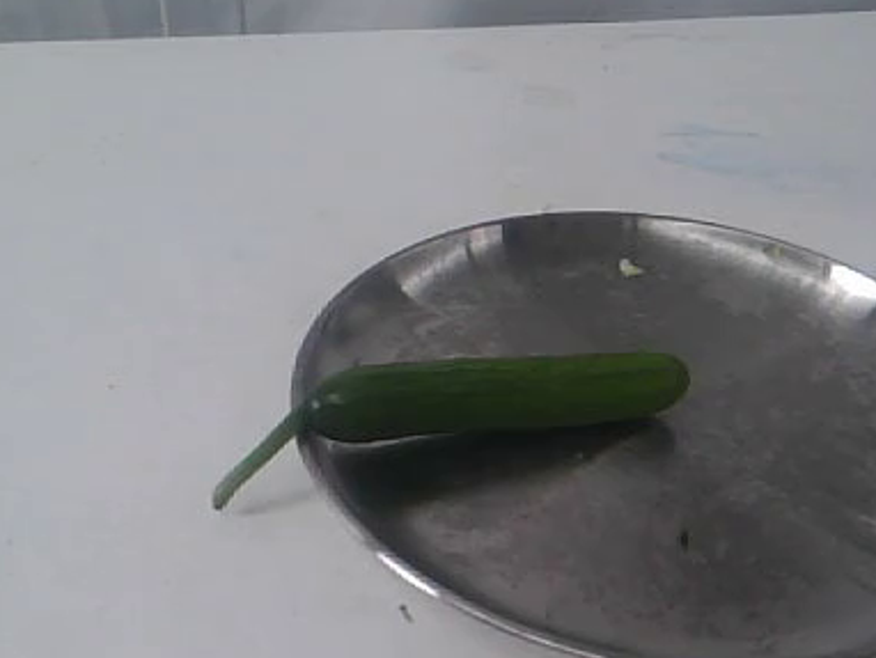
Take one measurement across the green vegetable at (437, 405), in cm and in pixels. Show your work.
Physical size ≈ 13.7 cm
Endpoints: (260, 443), (673, 355)
Size in the image = √((673 - 260)² + (443 - 355)²) = 422 px
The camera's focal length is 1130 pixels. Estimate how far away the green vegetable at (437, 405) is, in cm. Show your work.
Depth = focal length × physical size / size in the image = 1130 × 13.7 / 422 = 36.7 cm
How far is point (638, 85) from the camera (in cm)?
68.2
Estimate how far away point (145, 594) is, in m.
0.31
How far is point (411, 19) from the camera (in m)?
0.76
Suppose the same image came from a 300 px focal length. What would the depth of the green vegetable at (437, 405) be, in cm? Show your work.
Depth = focal length × physical size / size in the image = 300 × 13.7 / 422 = 9.7 cm
